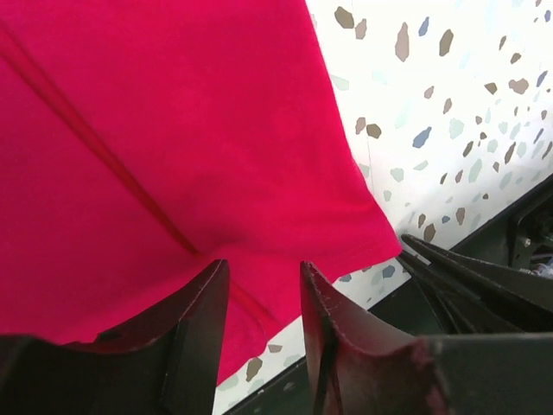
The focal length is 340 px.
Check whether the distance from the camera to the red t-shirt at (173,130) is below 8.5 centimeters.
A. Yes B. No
B. No
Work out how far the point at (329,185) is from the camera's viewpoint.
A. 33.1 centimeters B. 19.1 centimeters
B. 19.1 centimeters
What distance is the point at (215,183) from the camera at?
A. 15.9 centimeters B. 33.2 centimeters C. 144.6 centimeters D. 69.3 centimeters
A. 15.9 centimeters
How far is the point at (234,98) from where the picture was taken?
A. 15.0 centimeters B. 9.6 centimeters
A. 15.0 centimeters
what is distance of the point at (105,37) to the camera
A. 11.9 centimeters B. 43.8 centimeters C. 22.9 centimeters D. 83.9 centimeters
A. 11.9 centimeters
